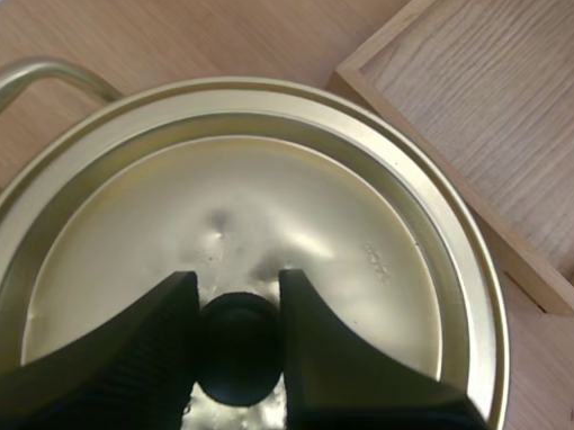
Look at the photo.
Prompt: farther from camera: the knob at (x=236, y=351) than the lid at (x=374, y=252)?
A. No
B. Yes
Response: A.

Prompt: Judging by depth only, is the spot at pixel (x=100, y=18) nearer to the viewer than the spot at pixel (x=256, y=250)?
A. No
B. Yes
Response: A.

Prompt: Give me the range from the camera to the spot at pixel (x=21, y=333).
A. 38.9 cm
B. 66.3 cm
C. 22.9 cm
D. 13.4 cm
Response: D.

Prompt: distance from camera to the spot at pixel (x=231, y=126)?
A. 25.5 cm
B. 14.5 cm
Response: B.

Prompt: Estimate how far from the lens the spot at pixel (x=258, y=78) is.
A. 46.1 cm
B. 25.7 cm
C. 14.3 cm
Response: C.

